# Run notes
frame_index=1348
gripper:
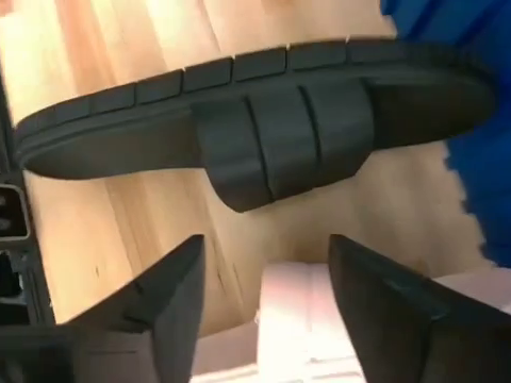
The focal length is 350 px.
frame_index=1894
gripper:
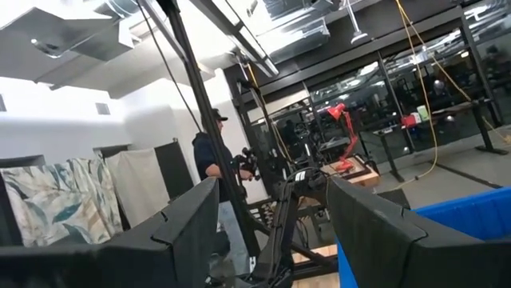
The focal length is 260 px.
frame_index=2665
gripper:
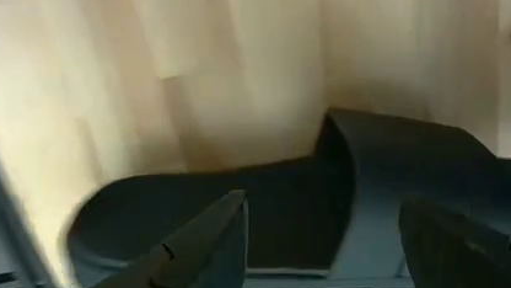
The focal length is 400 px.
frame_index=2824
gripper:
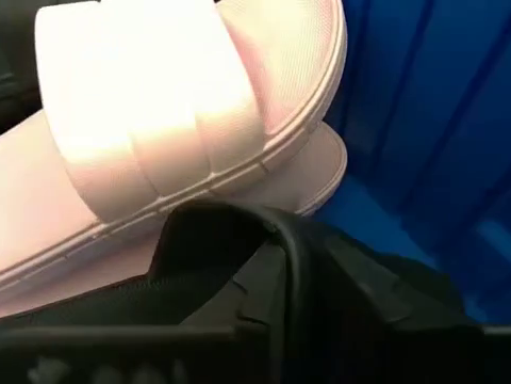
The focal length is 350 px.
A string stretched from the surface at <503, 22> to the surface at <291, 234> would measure 10.0 cm.
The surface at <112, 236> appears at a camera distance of 14.8 cm.
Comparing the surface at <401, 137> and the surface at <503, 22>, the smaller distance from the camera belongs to the surface at <503, 22>.
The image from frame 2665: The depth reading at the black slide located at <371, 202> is 14.5 cm.
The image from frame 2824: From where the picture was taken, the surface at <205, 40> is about 13.6 cm away.
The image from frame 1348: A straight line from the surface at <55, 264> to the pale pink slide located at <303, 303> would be 20.5 cm long.
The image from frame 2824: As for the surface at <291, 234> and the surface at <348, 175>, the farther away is the surface at <348, 175>.
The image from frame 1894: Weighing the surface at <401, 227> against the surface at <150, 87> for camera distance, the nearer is the surface at <401, 227>.
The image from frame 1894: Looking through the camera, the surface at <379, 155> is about 497.7 cm away.
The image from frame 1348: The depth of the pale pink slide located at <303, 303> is 15.9 cm.
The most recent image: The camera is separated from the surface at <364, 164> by 22.0 cm.
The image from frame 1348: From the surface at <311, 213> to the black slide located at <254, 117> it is 11.6 cm.
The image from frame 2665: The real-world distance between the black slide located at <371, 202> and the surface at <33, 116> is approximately 17.5 cm.
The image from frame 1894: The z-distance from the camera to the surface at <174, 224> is 6.4 cm.
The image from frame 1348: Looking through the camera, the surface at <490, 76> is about 16.9 cm away.
